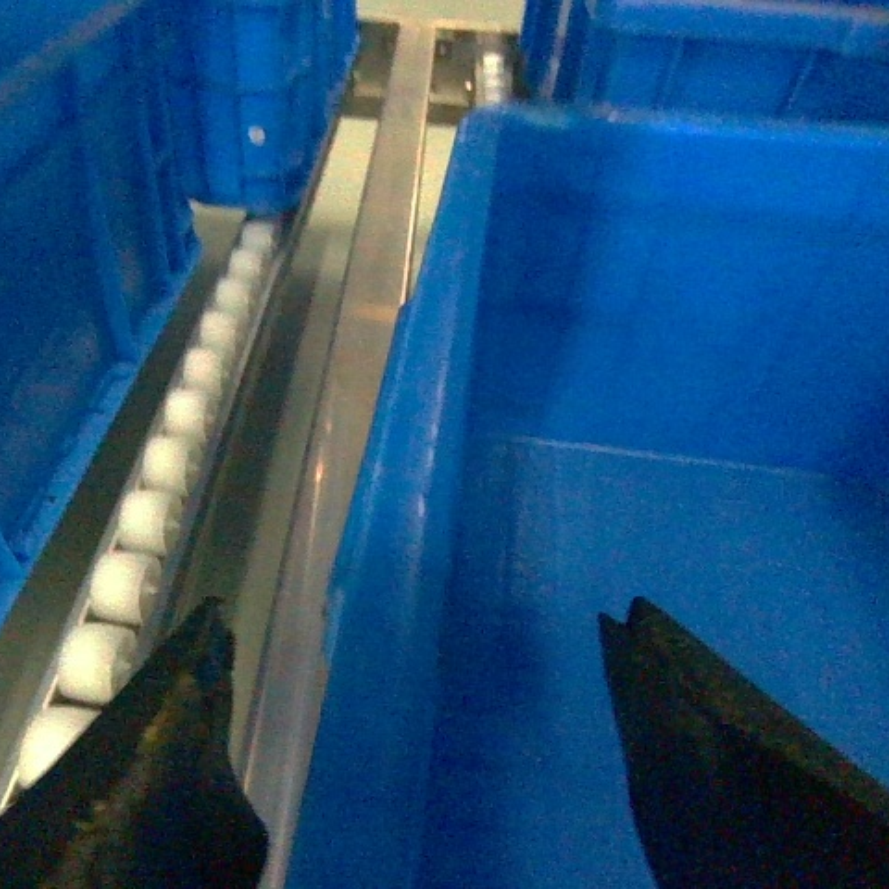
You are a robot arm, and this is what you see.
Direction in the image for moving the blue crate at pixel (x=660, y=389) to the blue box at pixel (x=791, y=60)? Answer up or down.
up
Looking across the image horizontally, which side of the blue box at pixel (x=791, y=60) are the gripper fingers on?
left
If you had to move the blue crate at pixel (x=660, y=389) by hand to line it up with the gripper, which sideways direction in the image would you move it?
left
